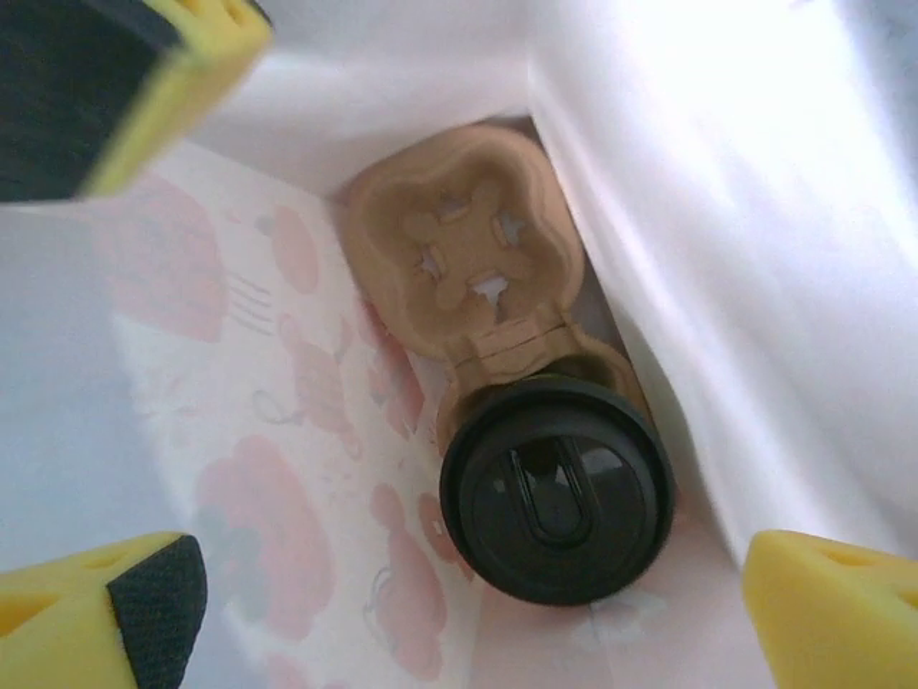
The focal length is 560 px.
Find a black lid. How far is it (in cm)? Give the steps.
Pixel: (555, 480)
Edges: (476, 411), (639, 573)
Size in the image = sqrt((639 - 476)^2 + (573 - 411)^2) = 230 px
Physical size: about 8.3 cm
Depth = focal length * physical size / size in the image = 560 * 8.3 / 230 = 20.2 cm
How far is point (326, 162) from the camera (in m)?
0.24
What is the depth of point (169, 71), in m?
0.07
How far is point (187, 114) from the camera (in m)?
0.09
